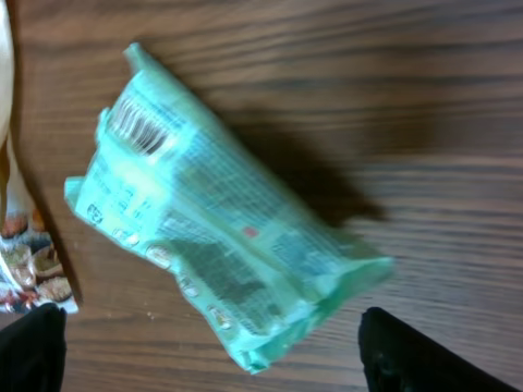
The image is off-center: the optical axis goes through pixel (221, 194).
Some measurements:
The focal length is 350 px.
Prompt: What translation, in cm, carries the fingertip point onto the packet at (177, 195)? Express it along the camera axes: x right, y down, z forward.
Response: (-1.7, -3.4, 4.2)

Prompt: Please determine the vector pointing from the gripper's fingertips to the barcode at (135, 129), with components in cm along the camera axes (x right, y down, z forward).
Response: (-3.3, -6.0, 4.2)

